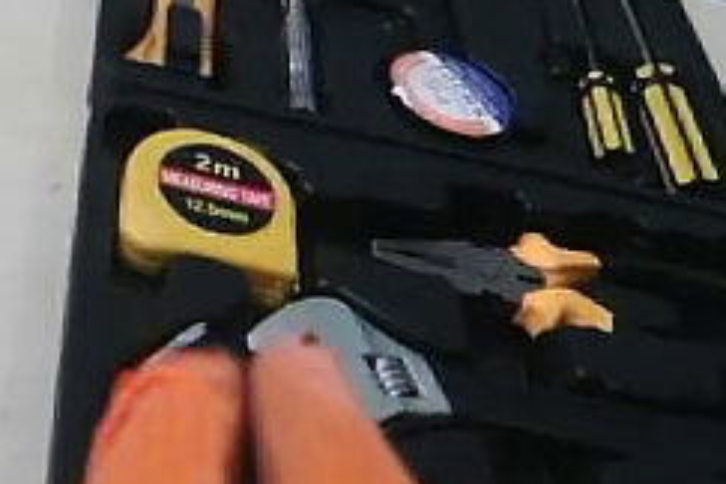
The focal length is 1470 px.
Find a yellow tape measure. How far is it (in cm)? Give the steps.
Position in the image: (204, 192)
Endpoints: (122, 187), (293, 232)
Apparent size = sqrt((293 - 122)**2 + (232 - 187)**2) = 177 px
Actual size ~ 5.6 cm
Depth = focal length * actual size / apparent size = 1470 * 5.6 / 177 = 46.5 cm
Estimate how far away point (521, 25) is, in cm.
63.4
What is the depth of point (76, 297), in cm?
42.5
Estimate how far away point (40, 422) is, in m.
0.425
